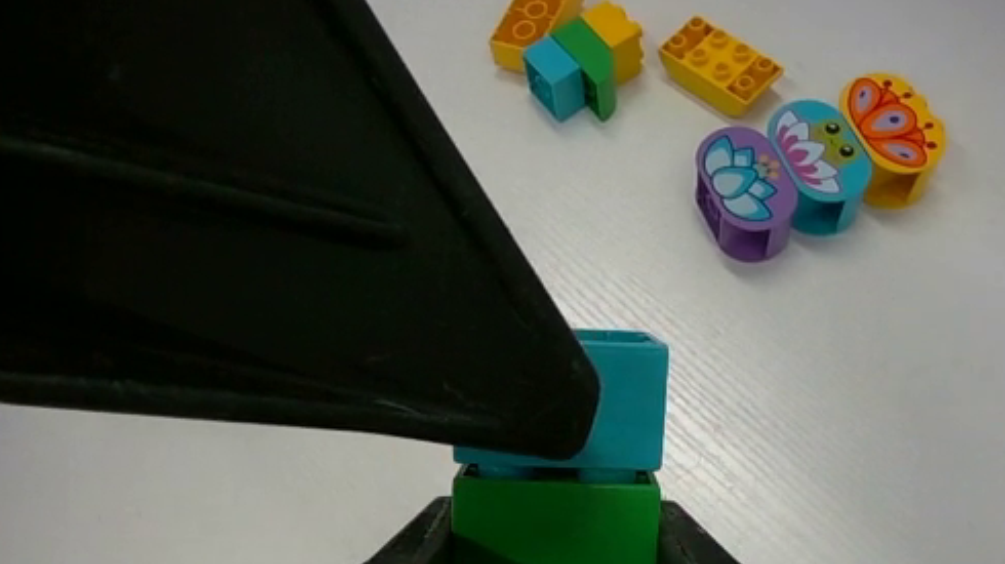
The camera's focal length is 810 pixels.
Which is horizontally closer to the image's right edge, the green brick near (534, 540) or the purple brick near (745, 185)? the purple brick
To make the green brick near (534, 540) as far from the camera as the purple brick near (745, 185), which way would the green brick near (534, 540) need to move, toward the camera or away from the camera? away from the camera
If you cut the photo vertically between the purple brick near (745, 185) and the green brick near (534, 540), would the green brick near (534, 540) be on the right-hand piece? no
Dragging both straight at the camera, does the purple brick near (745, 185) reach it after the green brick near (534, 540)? yes
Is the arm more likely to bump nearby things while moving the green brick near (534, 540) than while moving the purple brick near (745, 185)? no
